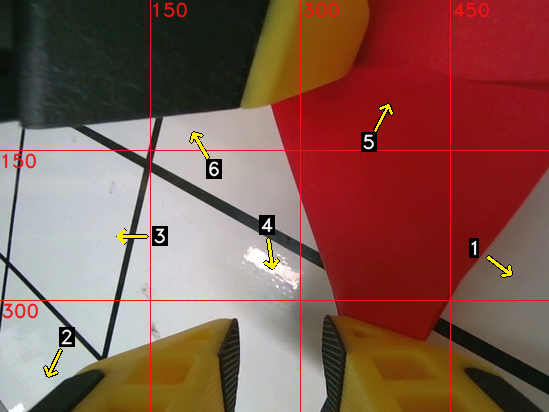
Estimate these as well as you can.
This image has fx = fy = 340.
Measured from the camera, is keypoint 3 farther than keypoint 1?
yes
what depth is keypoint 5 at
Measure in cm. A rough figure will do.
9 cm, roughly.
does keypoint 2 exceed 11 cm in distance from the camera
yes
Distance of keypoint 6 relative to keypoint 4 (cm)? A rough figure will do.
approx 6 cm
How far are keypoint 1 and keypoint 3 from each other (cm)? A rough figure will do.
It comes to 14 cm.
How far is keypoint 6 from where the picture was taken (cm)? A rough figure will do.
12 cm.
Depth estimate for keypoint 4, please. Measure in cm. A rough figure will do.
Maybe 11 cm.
